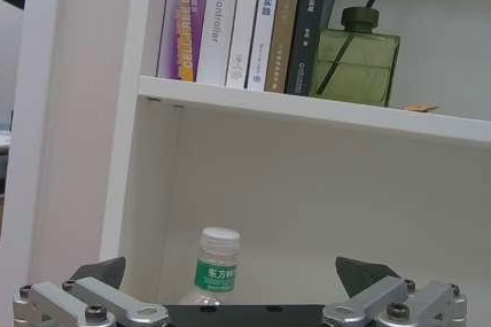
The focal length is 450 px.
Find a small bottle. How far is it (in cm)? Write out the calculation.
Pixel: (215, 277)
Opposite edges: (197, 264), (235, 276)
Apparent size = √((235 - 197)² + (276 - 264)²) = 40 px
True size ≈ 4.0 cm
Distance = focal length × true size / apparent size = 450 × 4.0 / 40 = 45.0 cm
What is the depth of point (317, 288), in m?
0.649
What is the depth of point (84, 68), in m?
0.679
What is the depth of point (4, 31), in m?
4.968
